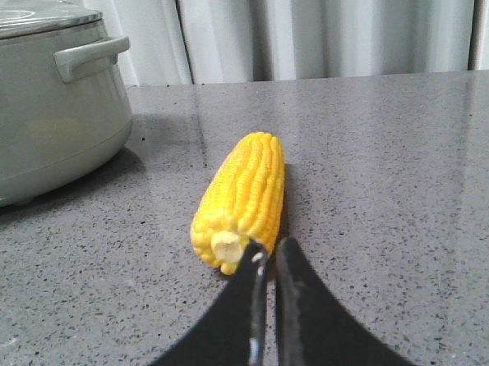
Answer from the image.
How far to go forward till I'm level with the pot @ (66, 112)? Answer: Approximately 23.2 centimeters.
